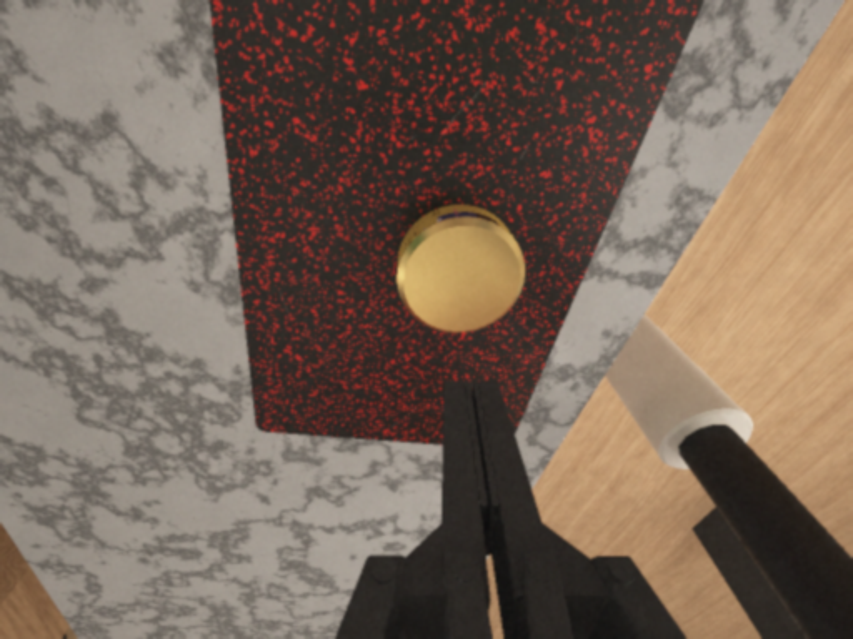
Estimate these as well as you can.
the can fingertip range ... 12.9 centimeters
the spot at <154, 188> horizontal offset from tool tip ... Left 19.0 centimeters
TCP to the spot at <154, 188> along tool axis ... 15.3 centimeters
the spot at <800, 548> relative to gripper ... Right 24.7 centimeters, down 18.1 centimeters, forward 5.0 centimeters
the spot at <640, 158> distance from fingertips ... 21.7 centimeters
